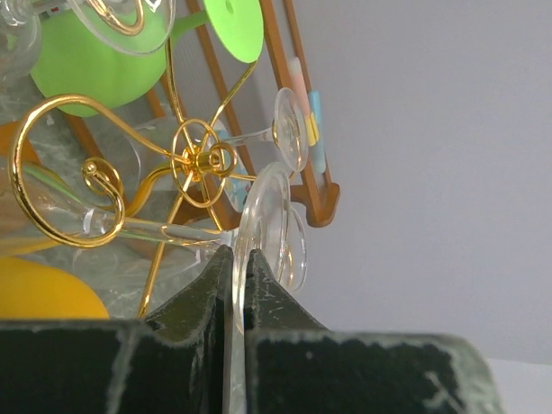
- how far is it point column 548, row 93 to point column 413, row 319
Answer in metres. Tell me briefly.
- Around 0.567 meters, point to point.
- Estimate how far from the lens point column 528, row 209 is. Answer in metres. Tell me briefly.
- Somewhere near 0.691 meters.
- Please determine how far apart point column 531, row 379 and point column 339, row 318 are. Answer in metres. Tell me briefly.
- Around 0.440 meters, point to point.
